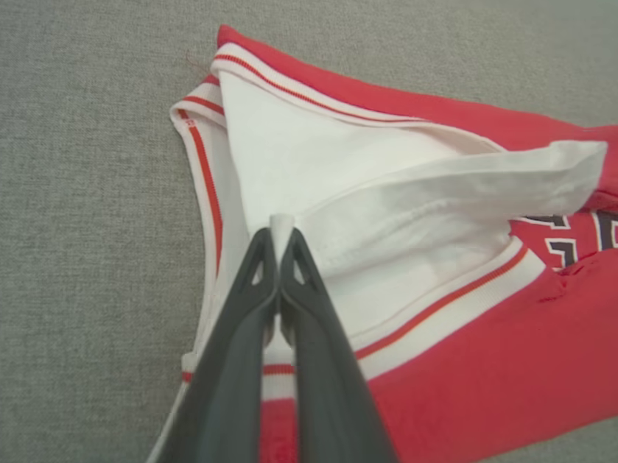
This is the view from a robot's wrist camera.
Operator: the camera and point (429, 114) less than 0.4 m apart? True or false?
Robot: true
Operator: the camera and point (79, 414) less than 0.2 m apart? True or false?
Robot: true
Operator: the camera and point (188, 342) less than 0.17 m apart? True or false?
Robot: true
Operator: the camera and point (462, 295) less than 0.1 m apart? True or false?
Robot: false
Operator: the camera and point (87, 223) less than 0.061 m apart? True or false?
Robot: false
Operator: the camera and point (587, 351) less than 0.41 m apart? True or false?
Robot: true
